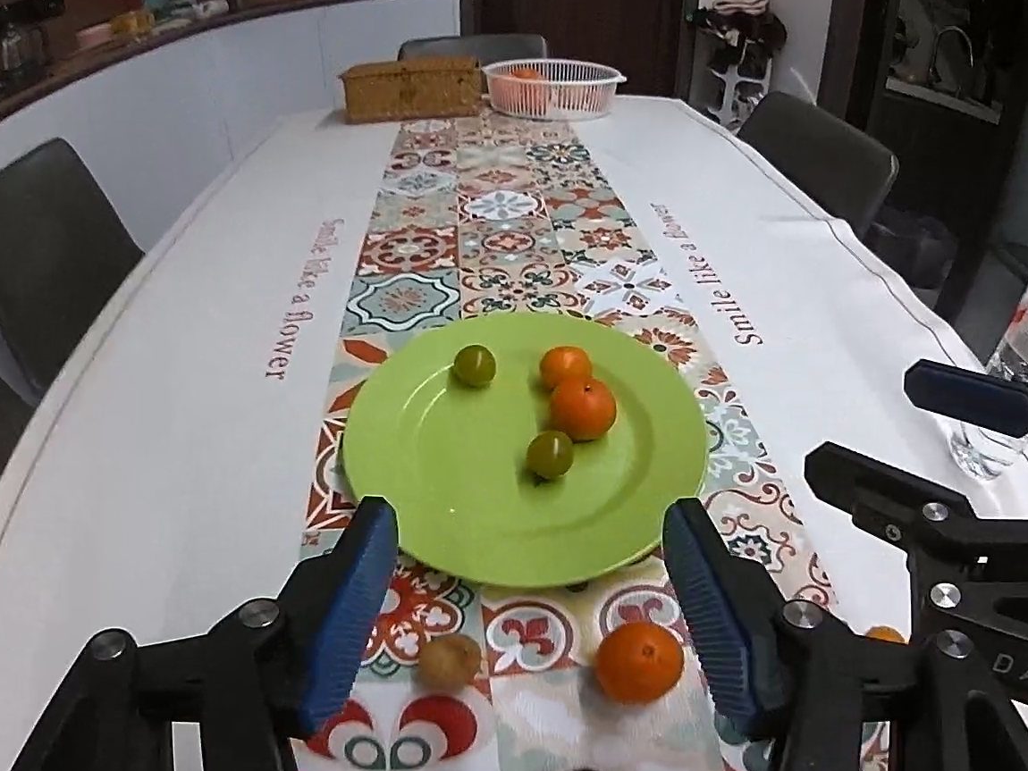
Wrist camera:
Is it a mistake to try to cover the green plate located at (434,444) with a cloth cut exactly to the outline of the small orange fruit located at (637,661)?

yes

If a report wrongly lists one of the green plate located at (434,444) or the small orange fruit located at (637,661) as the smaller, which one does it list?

the green plate

